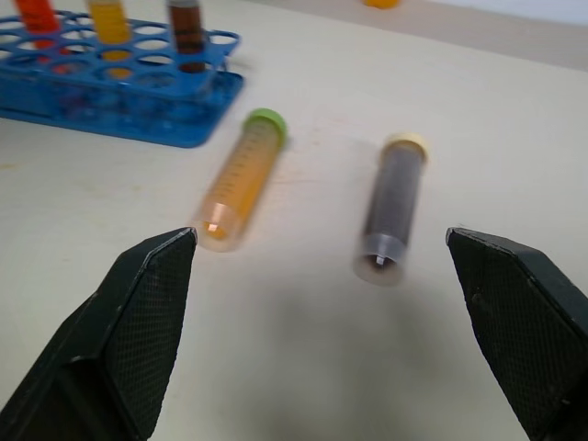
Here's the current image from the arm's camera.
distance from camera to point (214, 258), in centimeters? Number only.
21.0
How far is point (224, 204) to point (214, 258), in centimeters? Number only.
3.2
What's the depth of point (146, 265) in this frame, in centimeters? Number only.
7.1
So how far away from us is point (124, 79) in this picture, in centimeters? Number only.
26.7
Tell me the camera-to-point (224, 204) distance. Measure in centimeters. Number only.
21.4
